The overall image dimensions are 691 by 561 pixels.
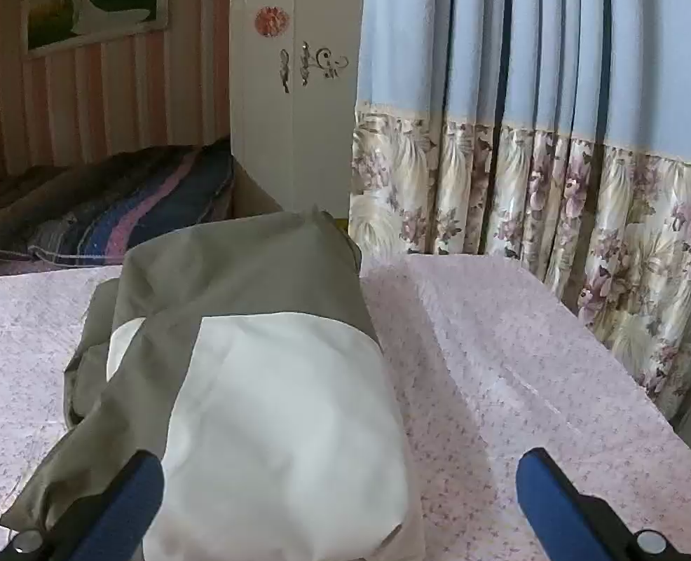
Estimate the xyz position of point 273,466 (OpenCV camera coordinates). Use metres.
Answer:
(-0.041, 0.105, 0.227)

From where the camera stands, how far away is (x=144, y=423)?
237 millimetres

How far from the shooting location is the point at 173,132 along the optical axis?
301.7cm

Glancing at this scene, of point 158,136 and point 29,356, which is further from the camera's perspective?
point 158,136

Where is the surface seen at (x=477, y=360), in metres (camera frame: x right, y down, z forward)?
(0.144, 0.085, 0.448)

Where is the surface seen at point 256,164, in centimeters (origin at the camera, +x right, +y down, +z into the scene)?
(-56.7, -75.0, 267.1)

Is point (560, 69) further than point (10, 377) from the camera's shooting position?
Yes

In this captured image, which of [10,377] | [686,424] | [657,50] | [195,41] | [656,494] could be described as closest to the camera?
[656,494]

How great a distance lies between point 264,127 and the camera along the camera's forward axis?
257.1 cm

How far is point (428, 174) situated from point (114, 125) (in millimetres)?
3123

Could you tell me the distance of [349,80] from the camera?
2.510 m

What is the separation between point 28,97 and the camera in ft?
8.525

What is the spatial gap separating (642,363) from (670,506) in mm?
598

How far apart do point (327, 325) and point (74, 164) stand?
332.7cm

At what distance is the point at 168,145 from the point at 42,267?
2030 mm

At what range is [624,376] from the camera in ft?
1.389

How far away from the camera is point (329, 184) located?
2.786 meters

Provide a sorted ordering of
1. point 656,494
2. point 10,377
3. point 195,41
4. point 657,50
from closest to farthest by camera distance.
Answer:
point 656,494
point 10,377
point 657,50
point 195,41

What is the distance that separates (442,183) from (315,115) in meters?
2.117

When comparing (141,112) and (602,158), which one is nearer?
(602,158)

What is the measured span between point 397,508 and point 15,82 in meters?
4.008

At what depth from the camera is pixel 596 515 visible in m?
0.070

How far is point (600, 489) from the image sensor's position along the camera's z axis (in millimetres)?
283
